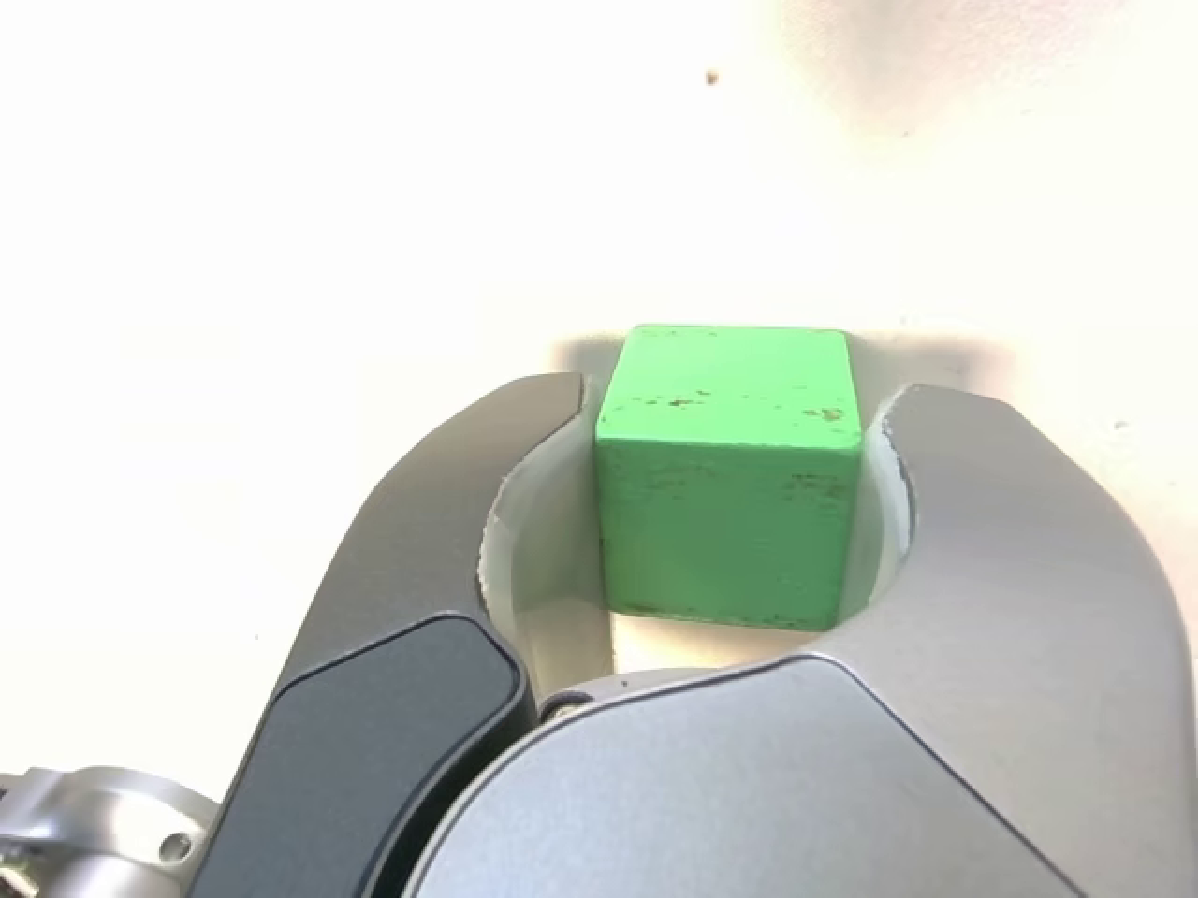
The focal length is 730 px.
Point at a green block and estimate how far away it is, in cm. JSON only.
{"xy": [730, 468], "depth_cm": 10.1}
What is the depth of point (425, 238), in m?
0.130
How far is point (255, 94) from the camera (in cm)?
12.2
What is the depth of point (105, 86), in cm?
12.8
